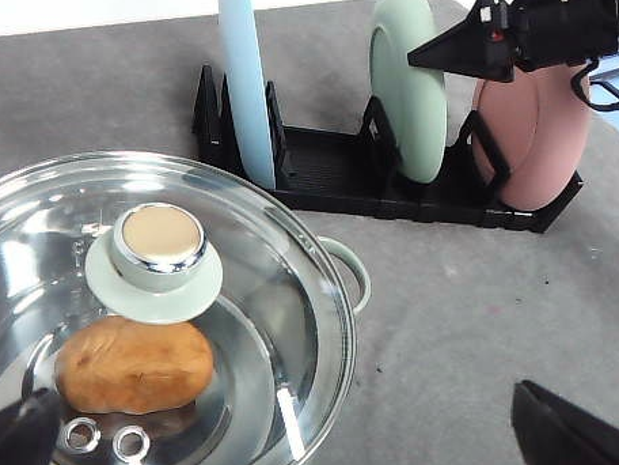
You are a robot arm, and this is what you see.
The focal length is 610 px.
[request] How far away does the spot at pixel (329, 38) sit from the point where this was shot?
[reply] 906mm
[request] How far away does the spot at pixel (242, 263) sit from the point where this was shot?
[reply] 448mm
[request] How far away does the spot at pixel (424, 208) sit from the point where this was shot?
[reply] 673mm
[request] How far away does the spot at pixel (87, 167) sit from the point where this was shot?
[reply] 402mm
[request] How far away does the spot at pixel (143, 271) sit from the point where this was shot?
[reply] 297mm
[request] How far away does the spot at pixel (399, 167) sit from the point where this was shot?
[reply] 635mm
